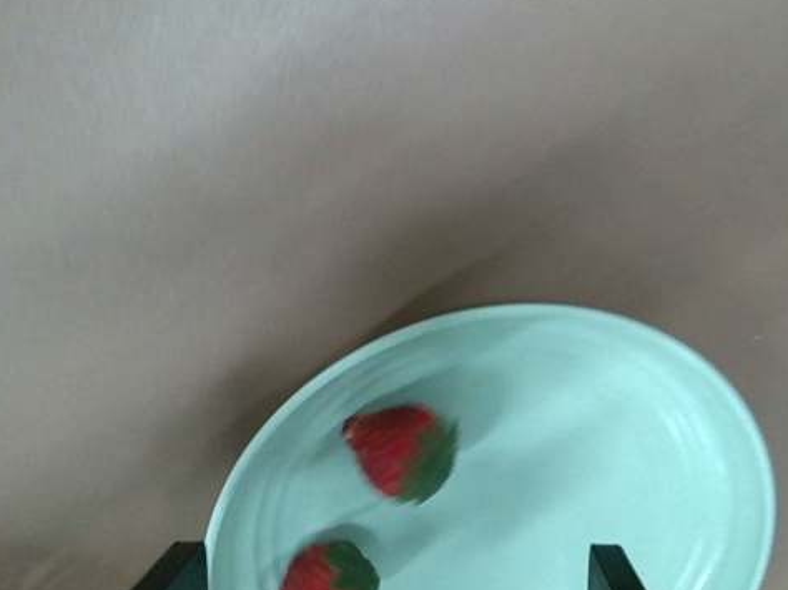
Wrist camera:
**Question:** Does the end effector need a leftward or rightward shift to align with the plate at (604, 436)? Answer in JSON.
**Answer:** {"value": "right"}

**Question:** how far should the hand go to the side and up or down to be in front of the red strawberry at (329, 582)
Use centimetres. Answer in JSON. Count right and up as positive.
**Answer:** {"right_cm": -2.7, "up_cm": -3.4}

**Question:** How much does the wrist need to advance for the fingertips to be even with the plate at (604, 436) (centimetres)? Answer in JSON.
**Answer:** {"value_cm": 6.5}

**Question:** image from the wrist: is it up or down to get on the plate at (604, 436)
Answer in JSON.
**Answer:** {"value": "up"}

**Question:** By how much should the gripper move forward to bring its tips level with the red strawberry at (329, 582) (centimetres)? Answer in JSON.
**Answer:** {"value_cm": 5.2}

